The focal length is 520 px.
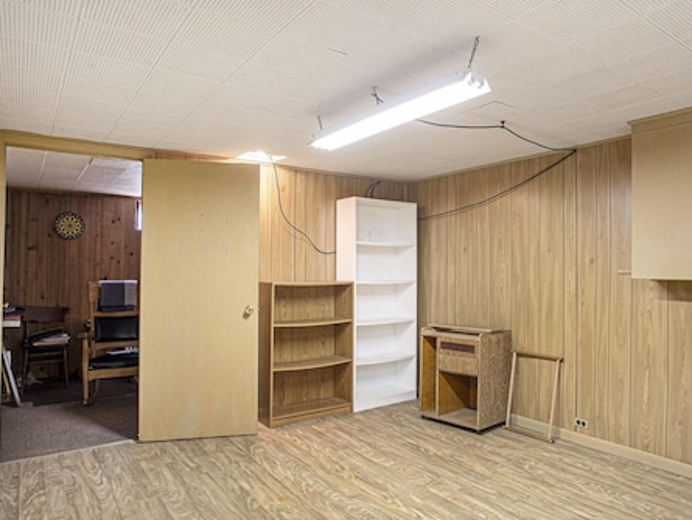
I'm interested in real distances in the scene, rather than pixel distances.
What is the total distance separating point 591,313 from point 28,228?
675 centimetres

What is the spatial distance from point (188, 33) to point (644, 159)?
280cm

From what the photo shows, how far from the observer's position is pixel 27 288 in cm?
697

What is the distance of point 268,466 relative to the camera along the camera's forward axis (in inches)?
145

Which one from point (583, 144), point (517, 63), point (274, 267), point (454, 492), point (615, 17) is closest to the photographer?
point (615, 17)

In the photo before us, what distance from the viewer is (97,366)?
18.2 feet

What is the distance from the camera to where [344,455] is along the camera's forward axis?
385 centimetres

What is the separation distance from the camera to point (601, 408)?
384cm

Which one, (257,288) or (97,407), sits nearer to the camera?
(257,288)

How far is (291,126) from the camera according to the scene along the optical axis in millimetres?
3716

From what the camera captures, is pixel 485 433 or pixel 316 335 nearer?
pixel 485 433

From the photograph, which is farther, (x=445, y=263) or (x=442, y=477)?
(x=445, y=263)

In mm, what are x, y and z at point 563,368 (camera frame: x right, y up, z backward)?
(1830, -908, -4154)

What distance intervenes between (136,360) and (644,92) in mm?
5336

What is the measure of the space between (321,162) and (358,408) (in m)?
2.39

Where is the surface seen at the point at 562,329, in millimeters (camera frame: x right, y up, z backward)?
(1822, -583, -4177)

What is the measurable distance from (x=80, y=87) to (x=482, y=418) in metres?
3.69

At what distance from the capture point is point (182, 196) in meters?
4.33

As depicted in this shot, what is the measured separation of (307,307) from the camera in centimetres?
515

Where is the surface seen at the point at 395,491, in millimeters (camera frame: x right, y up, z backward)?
(319, -1462, -3204)

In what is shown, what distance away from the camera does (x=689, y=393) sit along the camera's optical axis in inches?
130

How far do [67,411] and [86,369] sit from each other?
0.43m

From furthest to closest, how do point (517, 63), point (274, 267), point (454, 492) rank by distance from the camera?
1. point (274, 267)
2. point (454, 492)
3. point (517, 63)
